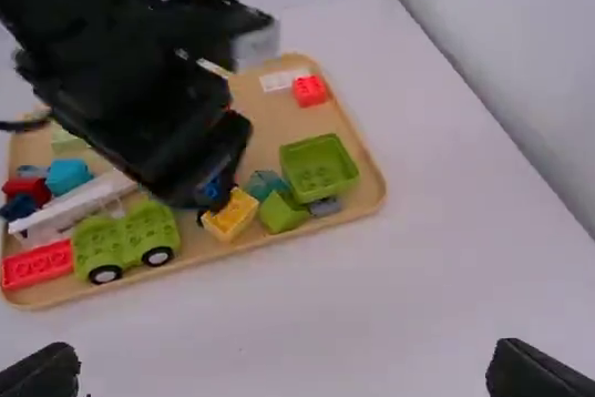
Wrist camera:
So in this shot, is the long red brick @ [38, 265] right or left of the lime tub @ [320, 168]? left
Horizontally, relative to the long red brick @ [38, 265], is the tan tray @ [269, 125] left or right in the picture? right
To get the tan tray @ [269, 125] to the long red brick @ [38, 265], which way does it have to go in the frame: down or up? down
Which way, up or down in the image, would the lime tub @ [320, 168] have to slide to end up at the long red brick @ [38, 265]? down
